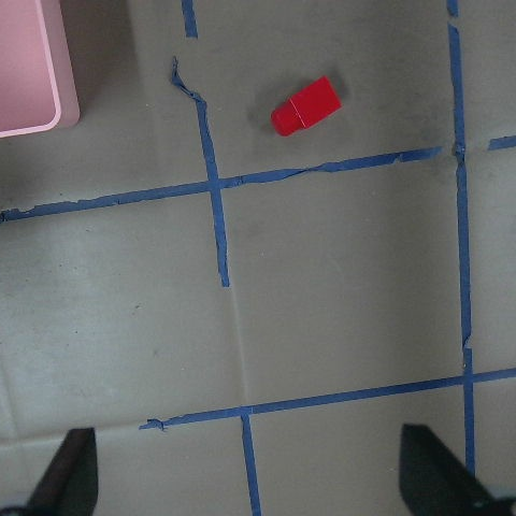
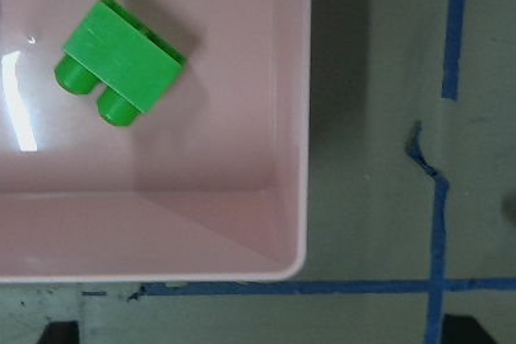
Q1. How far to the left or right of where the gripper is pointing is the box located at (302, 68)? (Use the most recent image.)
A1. 1.2 in right.

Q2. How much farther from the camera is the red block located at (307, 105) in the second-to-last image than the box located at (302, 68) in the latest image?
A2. 6.2 in.

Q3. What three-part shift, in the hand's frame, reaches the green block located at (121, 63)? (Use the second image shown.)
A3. 2.6 in left, 2.7 in up and 7.7 in forward.

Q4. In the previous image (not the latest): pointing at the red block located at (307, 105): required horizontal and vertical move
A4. 2.9 in right and 6.3 in up.

